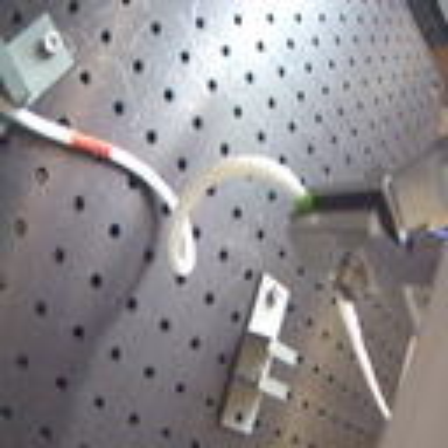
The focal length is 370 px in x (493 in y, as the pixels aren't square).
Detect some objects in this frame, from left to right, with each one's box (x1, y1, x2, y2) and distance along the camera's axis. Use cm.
1. metal bracket: [0, 14, 74, 105]; 17.6 cm
2. metal bracket: [220, 273, 298, 434]; 24.7 cm

